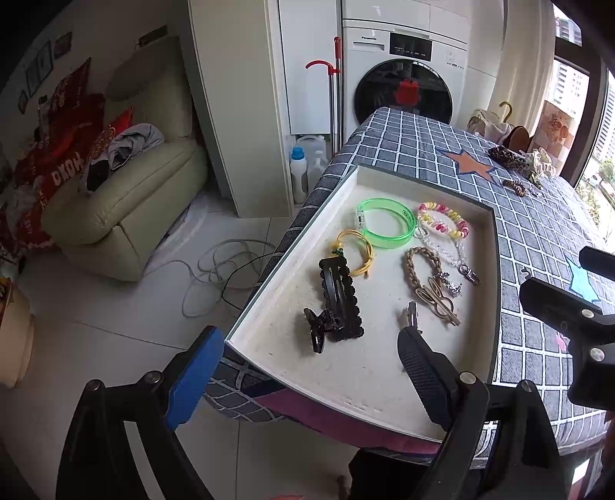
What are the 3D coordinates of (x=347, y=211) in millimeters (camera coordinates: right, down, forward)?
(48, -66, 299)

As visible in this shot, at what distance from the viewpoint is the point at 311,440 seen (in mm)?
581

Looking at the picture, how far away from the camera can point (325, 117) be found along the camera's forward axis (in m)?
0.99

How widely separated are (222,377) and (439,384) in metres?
0.19

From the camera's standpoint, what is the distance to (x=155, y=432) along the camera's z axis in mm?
43

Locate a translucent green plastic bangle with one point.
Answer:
[385,228]

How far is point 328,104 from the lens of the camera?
92.3 centimetres

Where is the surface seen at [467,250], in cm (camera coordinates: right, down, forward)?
(19.4, -1.5, 24.5)

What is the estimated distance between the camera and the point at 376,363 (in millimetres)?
182

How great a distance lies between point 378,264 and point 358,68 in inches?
39.24

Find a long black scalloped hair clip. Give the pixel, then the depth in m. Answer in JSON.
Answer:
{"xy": [339, 298], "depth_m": 0.214}

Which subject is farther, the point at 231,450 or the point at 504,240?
the point at 231,450

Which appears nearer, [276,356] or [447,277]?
[276,356]

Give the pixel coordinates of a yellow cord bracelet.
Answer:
(356,250)

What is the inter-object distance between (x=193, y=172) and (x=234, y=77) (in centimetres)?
49.8

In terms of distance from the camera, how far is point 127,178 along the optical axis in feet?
1.84

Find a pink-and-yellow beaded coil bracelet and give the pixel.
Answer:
(443, 223)

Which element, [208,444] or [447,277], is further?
[208,444]

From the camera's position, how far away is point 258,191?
3.308 feet

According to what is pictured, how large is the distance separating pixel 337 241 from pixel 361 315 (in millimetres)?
85

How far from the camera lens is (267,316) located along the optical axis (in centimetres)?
21.4
